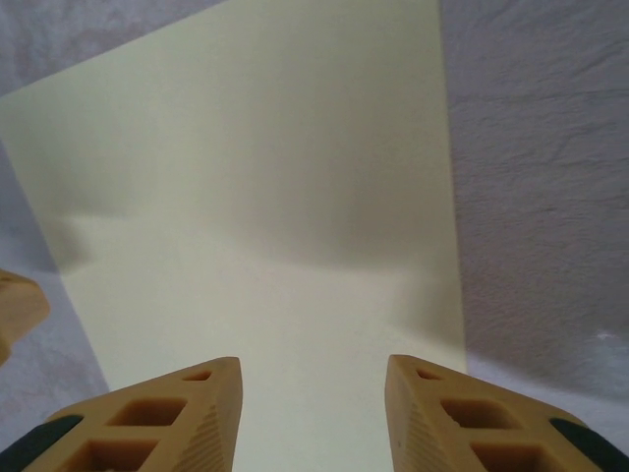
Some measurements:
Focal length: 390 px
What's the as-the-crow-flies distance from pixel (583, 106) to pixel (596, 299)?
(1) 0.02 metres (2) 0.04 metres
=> 2
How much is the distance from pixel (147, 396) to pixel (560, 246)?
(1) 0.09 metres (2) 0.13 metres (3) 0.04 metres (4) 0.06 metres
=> 1
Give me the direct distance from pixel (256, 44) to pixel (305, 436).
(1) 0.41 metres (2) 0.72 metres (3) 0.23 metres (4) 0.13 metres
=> 4
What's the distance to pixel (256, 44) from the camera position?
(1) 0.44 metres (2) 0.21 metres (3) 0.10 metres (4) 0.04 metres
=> 3
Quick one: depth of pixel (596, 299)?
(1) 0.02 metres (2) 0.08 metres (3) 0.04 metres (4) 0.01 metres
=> 2
